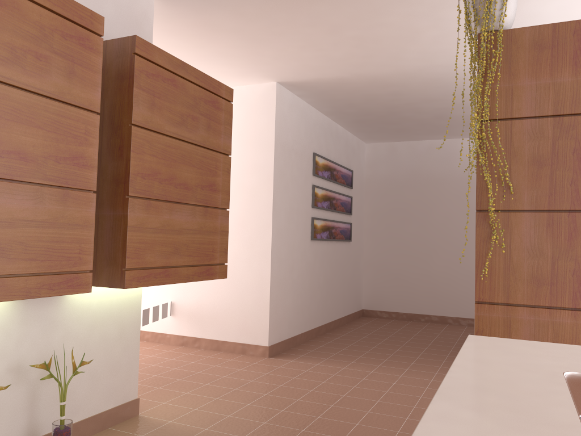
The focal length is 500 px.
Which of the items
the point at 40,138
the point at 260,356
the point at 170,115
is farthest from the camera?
the point at 260,356

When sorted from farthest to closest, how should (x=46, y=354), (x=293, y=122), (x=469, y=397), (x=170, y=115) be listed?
(x=293, y=122) > (x=170, y=115) > (x=46, y=354) > (x=469, y=397)

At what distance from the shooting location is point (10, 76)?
1.80 meters

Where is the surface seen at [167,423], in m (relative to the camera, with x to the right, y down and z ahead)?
(-0.69, 1.16, 2.83)

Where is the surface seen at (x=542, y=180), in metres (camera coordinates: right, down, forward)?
(1.06, -0.16, 2.12)

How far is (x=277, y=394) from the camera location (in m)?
3.42

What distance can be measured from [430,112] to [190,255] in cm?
368

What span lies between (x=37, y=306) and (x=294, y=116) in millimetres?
3236

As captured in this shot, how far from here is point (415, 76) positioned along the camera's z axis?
4350mm

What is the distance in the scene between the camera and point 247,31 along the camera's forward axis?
3.52 meters

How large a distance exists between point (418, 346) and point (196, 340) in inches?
89.0

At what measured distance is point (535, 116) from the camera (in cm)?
215

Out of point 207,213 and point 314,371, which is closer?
point 207,213

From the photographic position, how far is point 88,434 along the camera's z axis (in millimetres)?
2603

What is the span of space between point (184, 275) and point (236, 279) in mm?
1944

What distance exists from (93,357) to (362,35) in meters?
2.68

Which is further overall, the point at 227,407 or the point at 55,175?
the point at 227,407

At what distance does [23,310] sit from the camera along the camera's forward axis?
227 cm

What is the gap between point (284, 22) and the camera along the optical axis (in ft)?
11.0

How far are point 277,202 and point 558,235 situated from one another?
2859 millimetres

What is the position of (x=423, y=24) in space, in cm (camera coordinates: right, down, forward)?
(88, -128, 333)

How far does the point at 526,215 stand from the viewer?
7.01ft

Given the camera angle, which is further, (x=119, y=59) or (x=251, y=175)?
(x=251, y=175)
